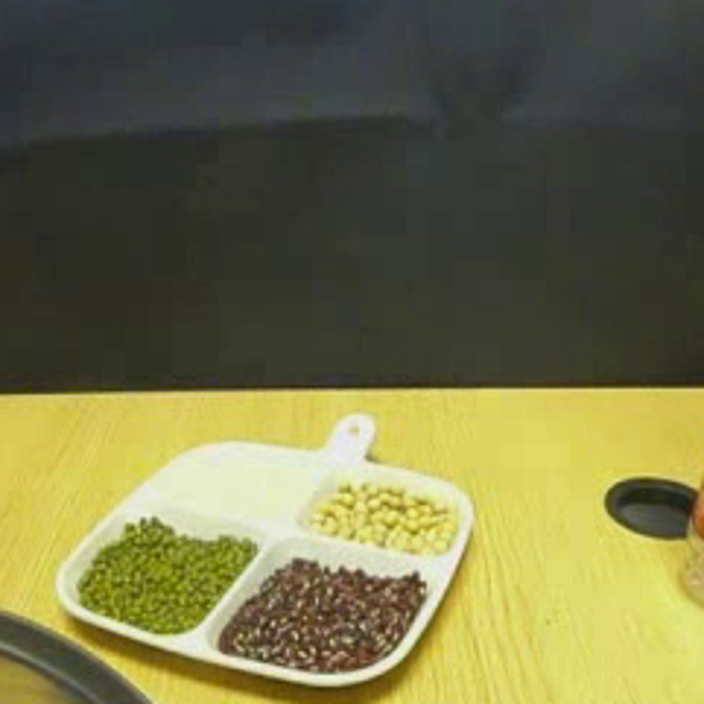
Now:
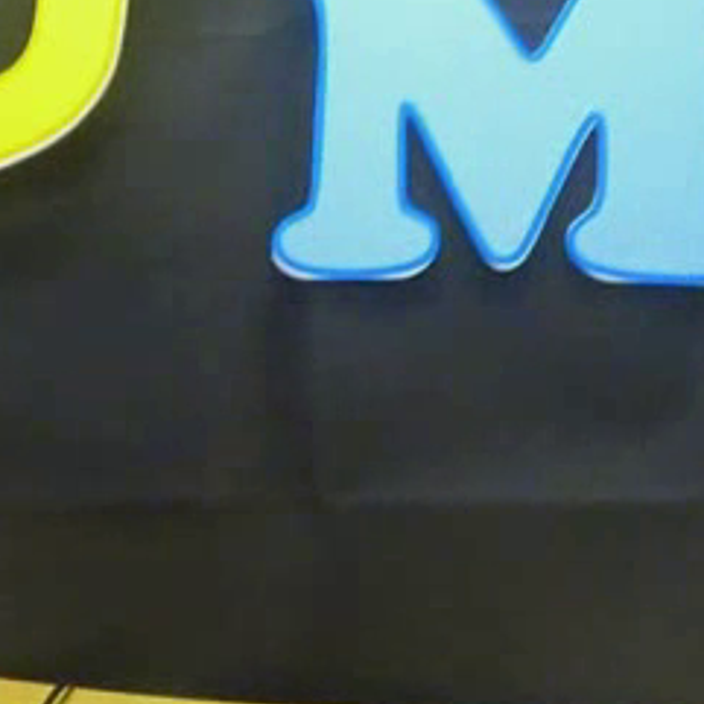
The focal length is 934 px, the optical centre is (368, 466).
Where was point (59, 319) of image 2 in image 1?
out of view
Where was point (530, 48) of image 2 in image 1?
out of view
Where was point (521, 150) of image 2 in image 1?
out of view
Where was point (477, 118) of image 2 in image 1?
out of view
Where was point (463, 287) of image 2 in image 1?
out of view
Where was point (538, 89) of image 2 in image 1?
out of view
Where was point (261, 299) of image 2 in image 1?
out of view
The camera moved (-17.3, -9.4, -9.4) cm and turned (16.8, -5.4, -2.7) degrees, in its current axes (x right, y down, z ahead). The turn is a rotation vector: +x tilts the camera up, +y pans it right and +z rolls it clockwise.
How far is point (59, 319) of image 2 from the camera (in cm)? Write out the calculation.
In image 1: out of view, so can't triangulate
Estimated depth ~ 68.0 cm
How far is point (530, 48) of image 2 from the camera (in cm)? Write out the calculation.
In image 1: out of view, so can't triangulate
Estimated depth ~ 62.2 cm
